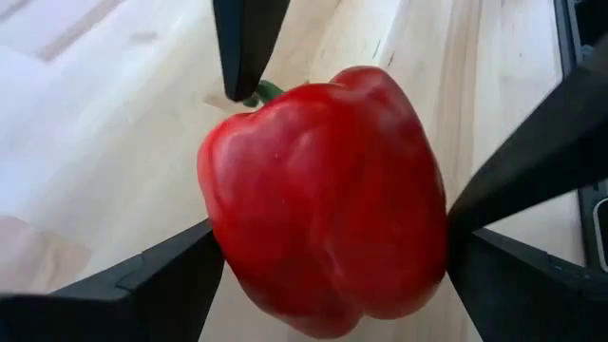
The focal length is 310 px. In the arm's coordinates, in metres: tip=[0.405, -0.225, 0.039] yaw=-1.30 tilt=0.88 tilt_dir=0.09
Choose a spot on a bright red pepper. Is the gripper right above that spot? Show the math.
Bright red pepper: pixel (329, 194)
Where the gripper would land: (335, 227)
Offset right in the image ≈ -0.013 m
Offset up in the image ≈ -0.006 m (measured parallel to the ground, though from here the point appears above the landing spot)
Image right, in the arm's axes = (cos(yaw), sin(yaw)) = (cos(-1.30), sin(-1.30)) = (0.267, -0.964)
Image up, in the arm's axes = (-sin(yaw), cos(yaw)) = (0.964, 0.267)
Move = offset right · image right + offset up · image up = -0.013 · (0.267, -0.964) + (-0.006) · (0.964, 0.267) = (-0.009, 0.011) m
Target = tip + move = (0.405, -0.225) + (-0.009, 0.011) = (0.396, -0.214) m
Length of the move = √((-0.009)² + 0.011²) = 0.014 m
Lined up (within 0.02 m)? 0.014 < 0.02, so yes
